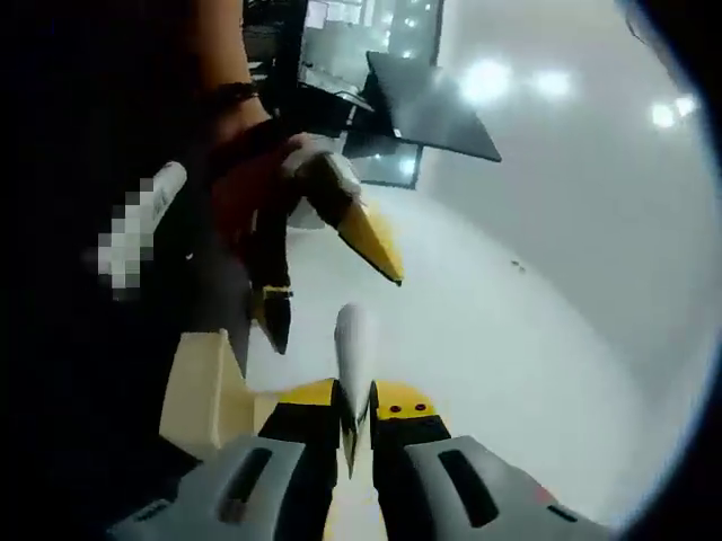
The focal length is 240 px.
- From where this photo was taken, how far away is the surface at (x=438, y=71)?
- Around 72 centimetres.
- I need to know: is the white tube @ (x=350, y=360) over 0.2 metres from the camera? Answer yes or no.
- No.
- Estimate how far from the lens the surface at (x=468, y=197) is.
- I'd say 200 centimetres.
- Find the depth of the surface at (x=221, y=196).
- I'd say 18 centimetres.
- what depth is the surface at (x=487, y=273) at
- Around 119 centimetres.
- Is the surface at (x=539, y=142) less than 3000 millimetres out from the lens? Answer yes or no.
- Yes.
